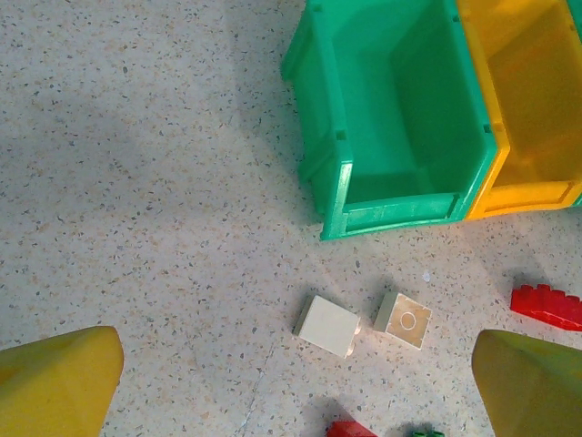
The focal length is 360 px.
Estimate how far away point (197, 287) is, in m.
0.246
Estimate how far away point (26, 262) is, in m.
0.222
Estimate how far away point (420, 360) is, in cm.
27.8
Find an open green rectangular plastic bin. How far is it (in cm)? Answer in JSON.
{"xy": [390, 118], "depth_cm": 32.0}
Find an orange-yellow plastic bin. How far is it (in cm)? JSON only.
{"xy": [536, 91], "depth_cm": 32.4}
